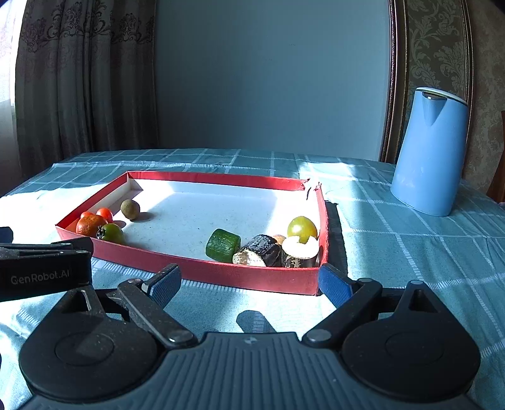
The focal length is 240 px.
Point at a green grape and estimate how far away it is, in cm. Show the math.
Position in the image: (302, 229)
Edges: (289, 223), (317, 237)
Span in pixels = √((317 - 289)² + (237 - 223)²) = 31 px
Real span ≈ 3.4 cm
Depth = focal length · real span / span in pixels = 240 · 3.4 / 31 = 26.3 cm
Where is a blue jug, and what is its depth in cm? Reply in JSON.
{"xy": [429, 151], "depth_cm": 32.0}
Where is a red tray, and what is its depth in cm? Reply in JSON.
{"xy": [221, 278], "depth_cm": 20.3}
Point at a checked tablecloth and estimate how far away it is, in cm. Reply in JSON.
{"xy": [395, 252], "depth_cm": 25.2}
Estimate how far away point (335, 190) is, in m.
0.410
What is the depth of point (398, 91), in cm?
70.9
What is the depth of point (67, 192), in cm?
37.9
